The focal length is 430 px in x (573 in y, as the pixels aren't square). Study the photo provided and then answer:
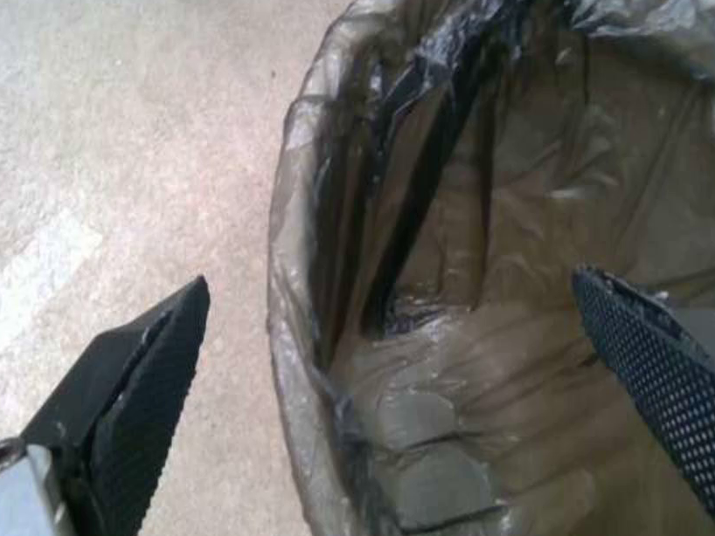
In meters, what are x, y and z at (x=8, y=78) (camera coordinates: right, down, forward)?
(-0.325, -0.133, 0.394)

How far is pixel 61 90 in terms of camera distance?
1.312 ft

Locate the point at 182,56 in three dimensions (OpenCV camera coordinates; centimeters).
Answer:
(-18.3, -16.6, 44.6)

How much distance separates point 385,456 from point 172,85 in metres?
0.335

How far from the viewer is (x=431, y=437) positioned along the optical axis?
0.343 m

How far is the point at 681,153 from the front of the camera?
0.732 feet

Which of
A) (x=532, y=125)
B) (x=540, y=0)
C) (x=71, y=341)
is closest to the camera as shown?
(x=540, y=0)

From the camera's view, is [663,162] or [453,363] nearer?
[663,162]

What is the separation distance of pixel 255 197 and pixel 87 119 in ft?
0.537

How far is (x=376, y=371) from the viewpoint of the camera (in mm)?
357

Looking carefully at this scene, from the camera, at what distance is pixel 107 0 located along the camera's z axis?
45.5 cm

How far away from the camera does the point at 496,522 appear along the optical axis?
327mm

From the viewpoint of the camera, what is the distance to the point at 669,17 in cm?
19.7

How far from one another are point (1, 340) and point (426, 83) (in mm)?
327

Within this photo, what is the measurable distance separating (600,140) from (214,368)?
29.4cm

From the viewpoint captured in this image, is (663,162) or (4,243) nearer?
(663,162)

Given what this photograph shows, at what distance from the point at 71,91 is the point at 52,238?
0.123m

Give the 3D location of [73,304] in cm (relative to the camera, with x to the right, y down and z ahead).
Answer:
(-21.9, 2.1, 32.9)

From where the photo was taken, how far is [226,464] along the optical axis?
320 millimetres

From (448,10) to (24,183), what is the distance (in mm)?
363

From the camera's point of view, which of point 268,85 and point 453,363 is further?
point 268,85

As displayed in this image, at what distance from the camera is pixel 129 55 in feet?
1.418

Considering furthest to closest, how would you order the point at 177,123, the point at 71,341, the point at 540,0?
the point at 177,123, the point at 71,341, the point at 540,0
